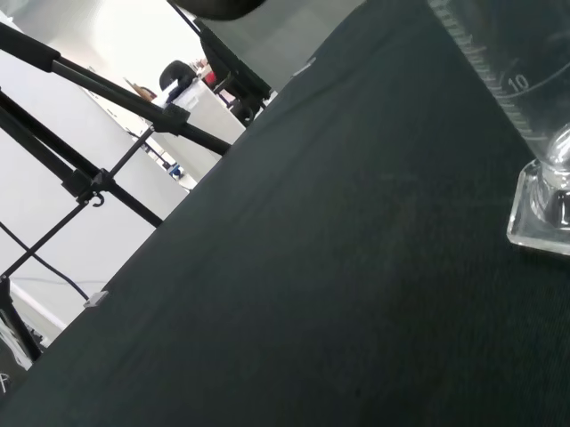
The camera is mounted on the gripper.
Q: The surface at (125, 229) is it farther from camera than the surface at (317, 384)? True or false?
A: true
Q: distance from the surface at (313, 217) to the surface at (338, 294)? No need to be exact.
A: approx. 91 millimetres
Q: Along the viewing direction, how far away is the surface at (338, 294)? No need to be exact.
A: approx. 224 millimetres
Q: Estimate, in the real 3D scene, the distance from the surface at (125, 229) to the surface at (409, 310). No need to be exact.
A: approx. 2177 millimetres
